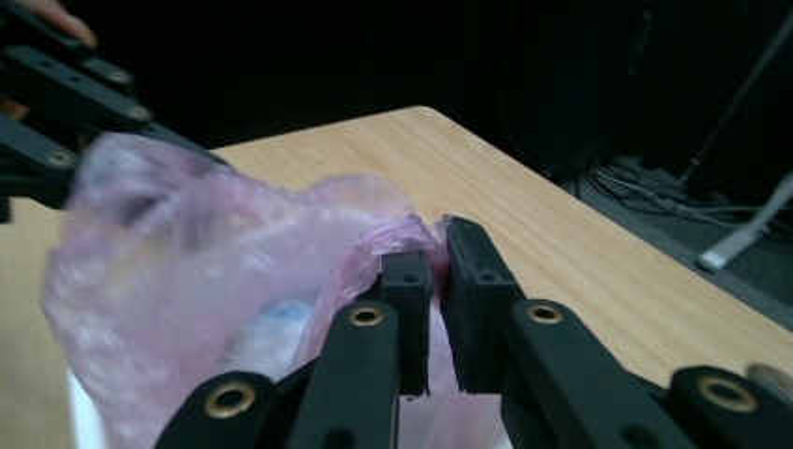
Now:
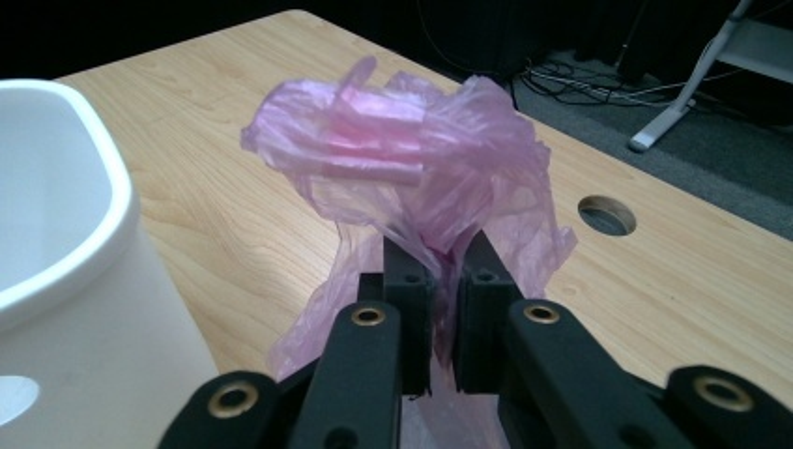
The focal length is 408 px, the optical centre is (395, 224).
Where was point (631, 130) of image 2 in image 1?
[699, 246]
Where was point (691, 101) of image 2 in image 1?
[764, 228]
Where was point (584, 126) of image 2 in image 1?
[650, 235]
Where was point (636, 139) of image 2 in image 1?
[706, 258]
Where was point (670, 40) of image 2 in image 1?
[744, 163]
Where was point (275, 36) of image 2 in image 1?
[410, 131]
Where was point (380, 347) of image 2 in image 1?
on the gripper
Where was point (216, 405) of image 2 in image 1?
on the gripper
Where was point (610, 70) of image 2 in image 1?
[677, 182]
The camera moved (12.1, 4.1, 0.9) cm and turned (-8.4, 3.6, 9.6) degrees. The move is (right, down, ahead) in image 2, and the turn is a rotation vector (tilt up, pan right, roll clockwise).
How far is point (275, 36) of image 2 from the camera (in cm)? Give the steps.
Match in image 1: (410, 131)
Lens distortion: small
Without the rotation = (410, 131) rotated by (8.4, -3.6, -9.6) degrees = (363, 66)
Parallax in x = 363 - 275 = 88 px
Pixels from centre = 363 - 395 = -32 px
Depth = (focal length × move right - pixels from centre × move ahead) / parallax = (408 × 12.1 - (-32) × 0.9) / 88 = (4936.8 - (-28.8)) / 88 = 4965.6 / 88 = 56.4 cm
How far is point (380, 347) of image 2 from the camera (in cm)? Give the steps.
Match in image 1: it moves with the camera, so can't triangulate
Estimated depth ≈ 6.2 cm
